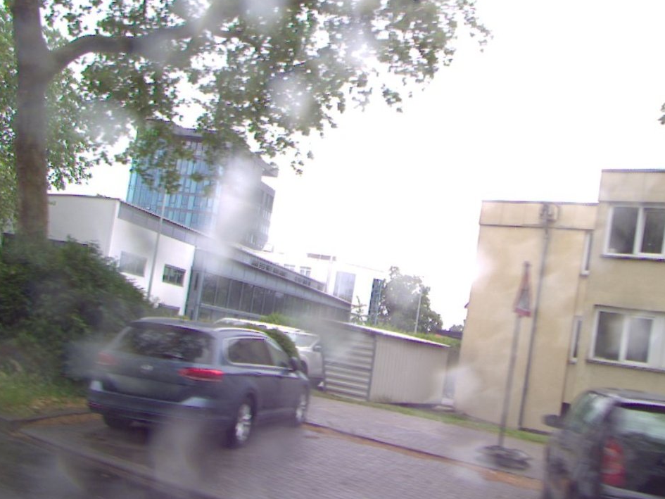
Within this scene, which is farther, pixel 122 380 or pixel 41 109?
pixel 41 109

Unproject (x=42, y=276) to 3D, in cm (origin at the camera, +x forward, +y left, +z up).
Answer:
(1133, 443, -44)

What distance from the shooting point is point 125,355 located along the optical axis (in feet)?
27.0

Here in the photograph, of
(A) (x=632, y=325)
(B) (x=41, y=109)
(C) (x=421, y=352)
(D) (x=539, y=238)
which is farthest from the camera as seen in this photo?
(D) (x=539, y=238)

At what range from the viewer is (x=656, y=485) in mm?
5139

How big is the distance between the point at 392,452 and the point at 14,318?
19.9 feet

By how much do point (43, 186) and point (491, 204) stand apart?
15.9 metres

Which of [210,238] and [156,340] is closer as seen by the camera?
[156,340]

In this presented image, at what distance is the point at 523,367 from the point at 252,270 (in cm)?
5187

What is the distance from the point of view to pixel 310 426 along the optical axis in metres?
11.5

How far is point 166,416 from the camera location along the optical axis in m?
7.92

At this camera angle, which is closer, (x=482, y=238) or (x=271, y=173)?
(x=271, y=173)

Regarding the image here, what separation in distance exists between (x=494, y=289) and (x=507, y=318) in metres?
1.12

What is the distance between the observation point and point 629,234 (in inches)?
713

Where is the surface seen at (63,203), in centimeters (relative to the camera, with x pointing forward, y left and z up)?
(5689, 2040, 322)

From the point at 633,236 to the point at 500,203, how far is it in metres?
6.73

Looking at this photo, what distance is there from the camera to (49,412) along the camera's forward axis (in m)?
9.29

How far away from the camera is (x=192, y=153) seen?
1385 cm

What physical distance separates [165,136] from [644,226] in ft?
40.1

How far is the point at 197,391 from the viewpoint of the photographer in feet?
26.3

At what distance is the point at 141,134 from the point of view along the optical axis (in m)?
14.8

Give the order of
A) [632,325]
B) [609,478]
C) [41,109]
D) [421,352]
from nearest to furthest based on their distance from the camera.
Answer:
[609,478] < [41,109] < [632,325] < [421,352]

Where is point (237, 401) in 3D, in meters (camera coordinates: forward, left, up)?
(8.33, 1.12, -1.75)
